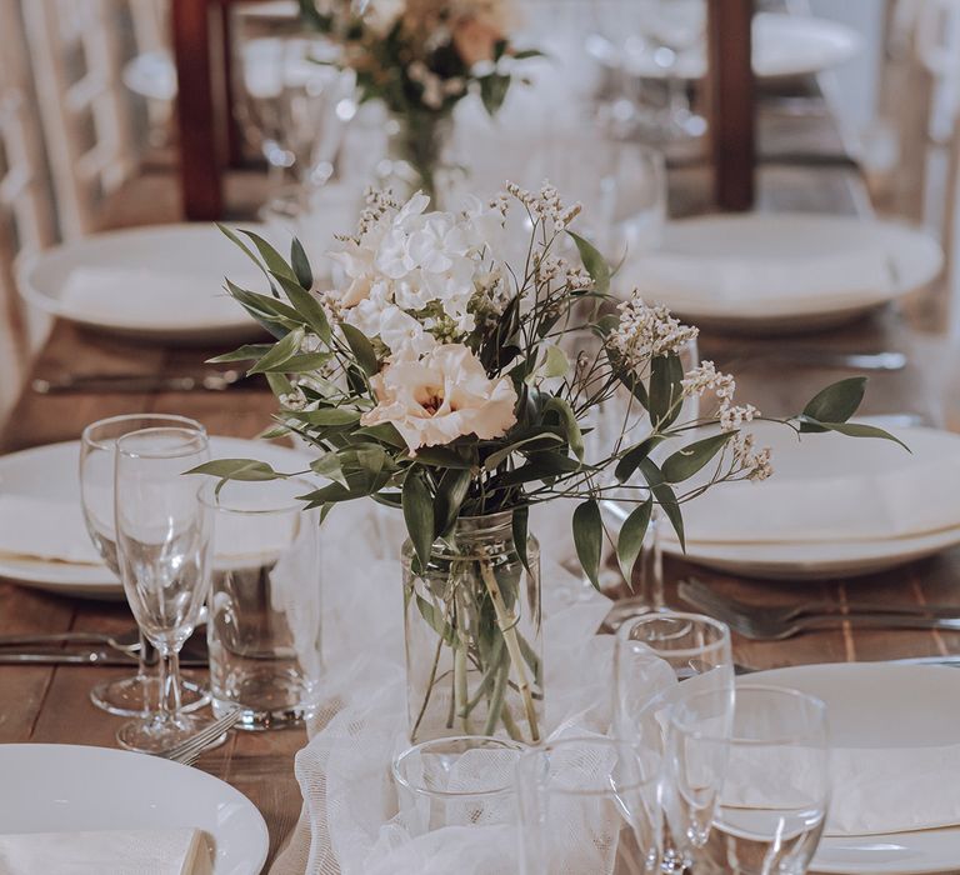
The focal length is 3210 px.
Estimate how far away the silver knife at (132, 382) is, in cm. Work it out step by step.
Opposite edges: (30, 386), (260, 380)
Actual size parallel to the image plane ≈ 21.1 cm
Size in pixels = √((260 - 30)² + (386 - 380)²) = 230 px
Distance from the camera = focal length · actual size / size in pixels = 3210 · 21.1 / 230 = 294.5 cm
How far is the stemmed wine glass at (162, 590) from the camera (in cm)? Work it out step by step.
Opposite edges: (160, 428), (162, 753)
Actual size parallel to the image plane ≈ 22.3 cm
Size in pixels = √((162 - 160)² + (753 - 428)²) = 325 px
Distance from the camera = focal length · actual size / size in pixels = 3210 · 22.3 / 325 = 220.3 cm
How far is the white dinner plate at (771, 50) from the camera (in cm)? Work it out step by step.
Opposite edges: (623, 45), (863, 45)
Actual size parallel to the image plane ≈ 37.7 cm
Size in pixels = 863 - 623 = 240 px
Distance from the camera = focal length · actual size / size in pixels = 3210 · 37.7 / 240 = 504.2 cm
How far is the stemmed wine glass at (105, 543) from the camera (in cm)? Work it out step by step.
Opposite edges: (135, 413), (139, 717)
Actual size parallel to the image plane ≈ 21.6 cm
Size in pixels = √((139 - 135)² + (717 - 413)²) = 304 px
Distance from the camera = focal length · actual size / size in pixels = 3210 · 21.6 / 304 = 228.1 cm
